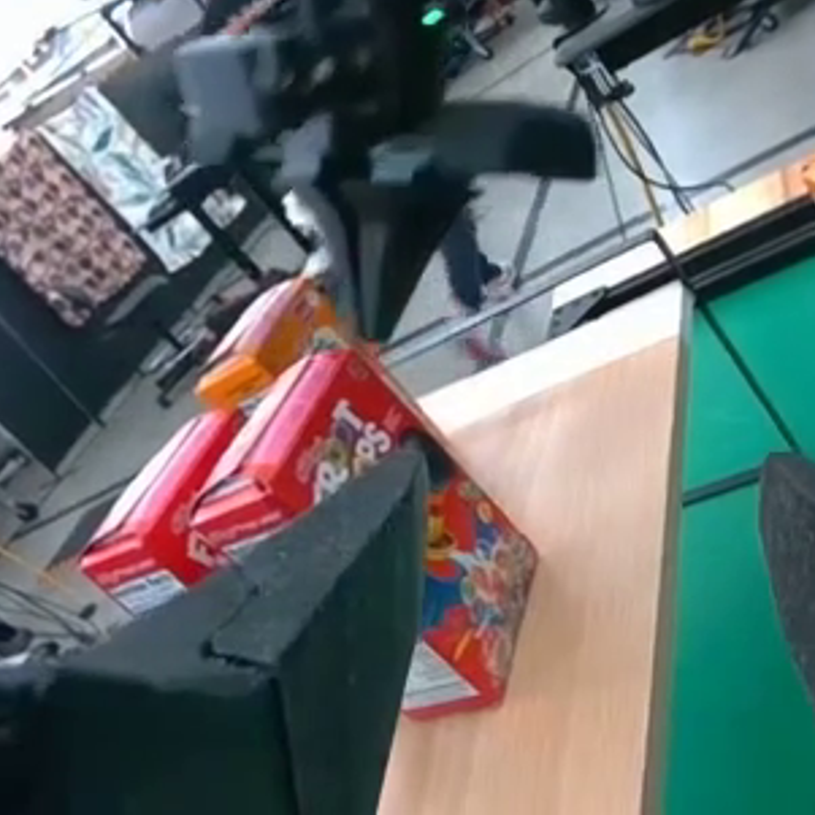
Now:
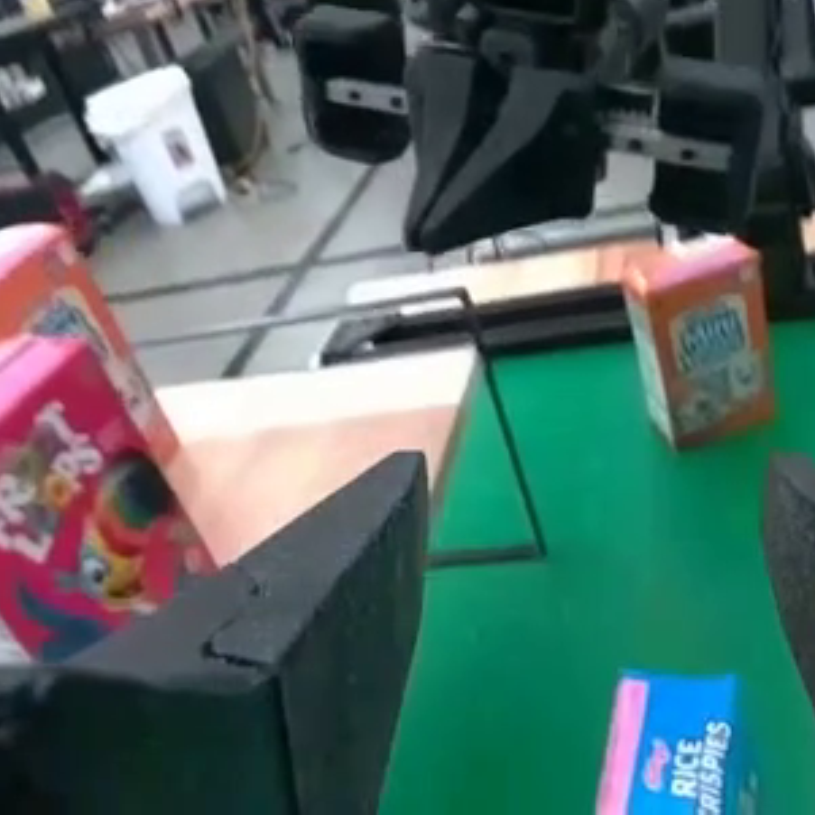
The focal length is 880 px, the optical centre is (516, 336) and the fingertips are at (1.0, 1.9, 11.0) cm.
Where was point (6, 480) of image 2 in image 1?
[325, 466]
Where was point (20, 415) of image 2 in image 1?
[320, 414]
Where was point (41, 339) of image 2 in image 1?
[317, 357]
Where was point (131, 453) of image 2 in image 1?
[411, 432]
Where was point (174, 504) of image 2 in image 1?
[457, 469]
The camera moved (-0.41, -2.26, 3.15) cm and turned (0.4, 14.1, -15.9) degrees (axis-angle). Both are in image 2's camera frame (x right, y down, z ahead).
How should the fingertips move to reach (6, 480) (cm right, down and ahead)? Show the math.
Same point in image 1: (325, 466)
Lens distortion: small
With the camera's turn undone = (325, 466) rotated by (-0.4, -14.1, 15.9) degrees = (49, 390)
Disparity in y = 390 - 480 = -90 px
Pixels from centre = 390 - 336 = 54 px
Depth = (focal length · move down - pixels from centre · move ahead) / disparity = (880 · (-2.26) - 54 · 3.15) / (-90) = (-1988.8 - 170.1) / (-90) = -2158.9 / (-90) = 24.0 cm
Right of the camera ≈ -14.1 cm
Down from the camera ≈ 4.0 cm
From the fingertips = (right, down, depth) - fingertips = (-14.1, 4.0, 24.0) - (1.0, 1.9, 11.0) = (-15.1, 2.1, 13.0) cm
Between the fingers? no
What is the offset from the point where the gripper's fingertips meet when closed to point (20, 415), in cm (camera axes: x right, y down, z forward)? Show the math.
Same point in image 1: (320, 414)
Lens distortion: small
With the camera's turn undone = (320, 414) rotated by (-0.4, -14.1, 15.9) degrees = (60, 334)
Disparity in y = 334 - 415 = -81 px
Pixels from centre = 334 - 336 = -2 px
Depth = (focal length · move down - pixels from centre · move ahead) / disparity = (880 · (-2.26) - (-2) · 3.15) / (-81) = (-1988.8 - (-6.3)) / (-81) = -1982.5 / (-81) = 24.5 cm
Right of the camera = (x - centre x) · depth / focal length = (20 - 516) · 24.5 / 880 = -13.8 cm
Down from the camera = (y - centre y) · depth / focal length = (415 - 336) · 24.5 / 880 = 2.2 cm
From the fingertips = (right, down, depth) - fingertips = (-13.8, 2.2, 24.5) - (1.0, 1.9, 11.0) = (-14.8, 0.3, 13.5) cm
Between the fingers? no
